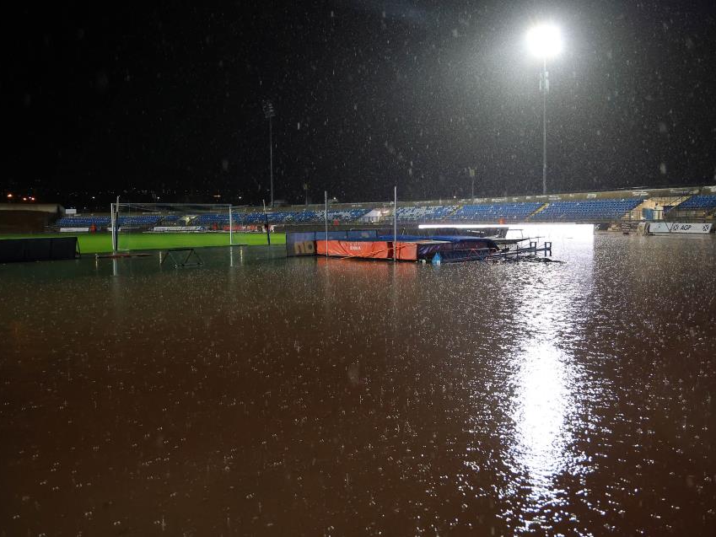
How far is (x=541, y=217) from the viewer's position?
5107 cm

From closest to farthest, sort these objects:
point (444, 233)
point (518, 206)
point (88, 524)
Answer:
point (88, 524)
point (444, 233)
point (518, 206)

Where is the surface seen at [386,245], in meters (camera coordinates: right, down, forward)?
(1.15, -0.92, 20.87)

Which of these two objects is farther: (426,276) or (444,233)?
(444,233)

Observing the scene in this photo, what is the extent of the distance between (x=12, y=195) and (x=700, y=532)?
84.8 m

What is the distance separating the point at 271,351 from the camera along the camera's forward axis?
22.1ft

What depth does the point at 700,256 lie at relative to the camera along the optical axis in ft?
66.4

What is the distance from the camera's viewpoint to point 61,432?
13.8 feet

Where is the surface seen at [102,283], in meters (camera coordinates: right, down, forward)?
(-7.06, 0.42, 14.26)

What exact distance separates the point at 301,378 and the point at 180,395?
1.23m

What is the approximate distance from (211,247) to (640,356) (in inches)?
1129

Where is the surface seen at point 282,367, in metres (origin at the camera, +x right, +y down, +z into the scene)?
(-0.87, 1.15, 5.97)

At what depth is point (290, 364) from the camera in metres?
6.11

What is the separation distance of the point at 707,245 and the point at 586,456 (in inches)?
1112

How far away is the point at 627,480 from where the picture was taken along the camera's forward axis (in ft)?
11.1

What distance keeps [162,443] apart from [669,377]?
16.7 ft

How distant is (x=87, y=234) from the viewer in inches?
1866

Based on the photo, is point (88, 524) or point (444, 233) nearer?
point (88, 524)

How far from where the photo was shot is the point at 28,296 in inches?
473

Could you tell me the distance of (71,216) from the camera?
214 ft

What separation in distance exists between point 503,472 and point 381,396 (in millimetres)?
1671

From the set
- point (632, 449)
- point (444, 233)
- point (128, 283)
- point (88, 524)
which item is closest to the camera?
point (88, 524)

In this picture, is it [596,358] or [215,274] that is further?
[215,274]
